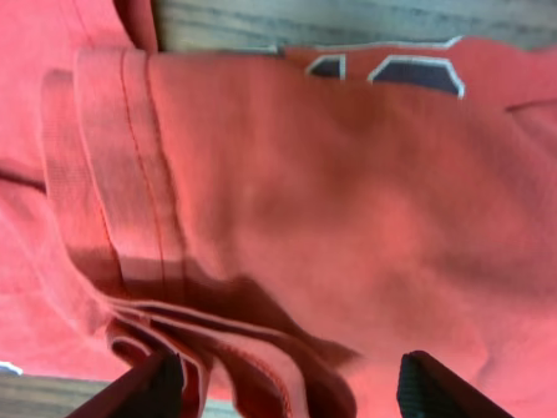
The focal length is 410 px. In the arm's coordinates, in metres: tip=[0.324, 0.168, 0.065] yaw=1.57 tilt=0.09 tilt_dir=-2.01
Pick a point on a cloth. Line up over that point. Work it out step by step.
Cloth: at (280, 220)
Where the gripper would land: (300, 278)
Gap right in the image ≈ -0.007 m
Gap up in the image ≈ 0.020 m
Image right, in the arm's axes = (cos(yaw), sin(yaw)) = (cos(1.57), sin(1.57)) = (0.001, 1.000)
Image up, in the arm's axes = (-sin(yaw), cos(yaw)) = (-1.000, 0.001)
Move = gap right × image right + gap up × image up = -0.007 × (0.001, 1.000) + 0.020 × (-1.000, 0.001) = (-0.020, -0.007) m
Goal = tip + move = (0.324, 0.168) + (-0.020, -0.007) = (0.304, 0.161) m
Length of the move = √((-0.020)² + (-0.007)²) = 0.021 m
Lined up before moving (within 0.02 m)? 0.021 ≥ 0.02, so no
